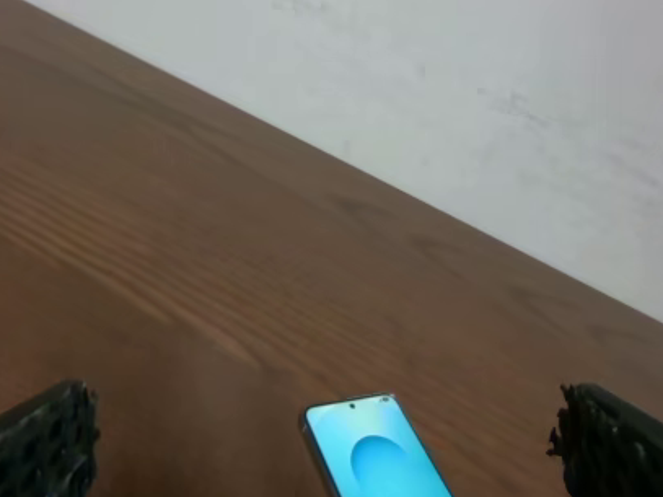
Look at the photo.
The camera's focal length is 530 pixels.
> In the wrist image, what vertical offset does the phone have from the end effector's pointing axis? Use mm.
172 mm down.
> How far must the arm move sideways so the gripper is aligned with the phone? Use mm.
27 mm right.
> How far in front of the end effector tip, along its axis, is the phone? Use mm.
134 mm.
